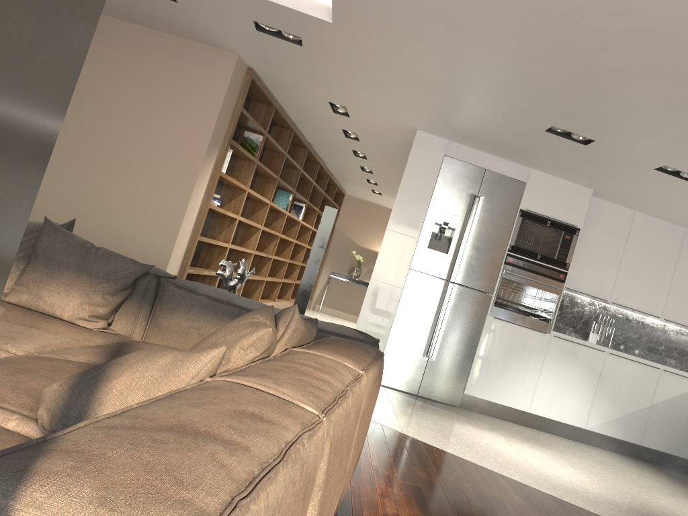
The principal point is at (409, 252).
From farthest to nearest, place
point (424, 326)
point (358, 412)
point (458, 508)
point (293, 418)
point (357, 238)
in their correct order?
point (357, 238)
point (424, 326)
point (458, 508)
point (358, 412)
point (293, 418)

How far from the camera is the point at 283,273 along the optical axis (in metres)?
9.07

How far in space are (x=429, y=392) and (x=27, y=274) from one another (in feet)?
13.1

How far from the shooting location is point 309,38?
14.2 ft

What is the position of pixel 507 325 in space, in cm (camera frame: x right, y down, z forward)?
(98, 73, 589)

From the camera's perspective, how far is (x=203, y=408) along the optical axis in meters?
0.96

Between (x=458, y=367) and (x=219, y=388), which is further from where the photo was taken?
(x=458, y=367)

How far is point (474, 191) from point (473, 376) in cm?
183

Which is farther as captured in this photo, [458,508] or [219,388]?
[458,508]

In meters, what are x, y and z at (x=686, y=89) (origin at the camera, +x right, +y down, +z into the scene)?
(1.56, -0.92, 3.32)

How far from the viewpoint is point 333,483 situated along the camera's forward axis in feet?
4.73

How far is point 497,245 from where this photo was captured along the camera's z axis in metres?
5.91

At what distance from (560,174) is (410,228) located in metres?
1.58

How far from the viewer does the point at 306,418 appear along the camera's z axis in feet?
3.77

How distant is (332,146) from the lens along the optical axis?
796cm

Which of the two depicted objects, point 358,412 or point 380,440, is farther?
point 380,440

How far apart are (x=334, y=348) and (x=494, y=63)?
2410mm

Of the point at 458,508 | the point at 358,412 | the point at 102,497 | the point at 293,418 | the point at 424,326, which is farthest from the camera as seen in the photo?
the point at 424,326

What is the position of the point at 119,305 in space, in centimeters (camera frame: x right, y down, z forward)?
(-128, 24, 261)

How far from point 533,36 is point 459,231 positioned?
9.09 ft

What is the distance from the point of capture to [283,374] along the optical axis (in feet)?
4.64

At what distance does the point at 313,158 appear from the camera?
8.84m

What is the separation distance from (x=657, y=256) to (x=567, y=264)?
3.73 feet
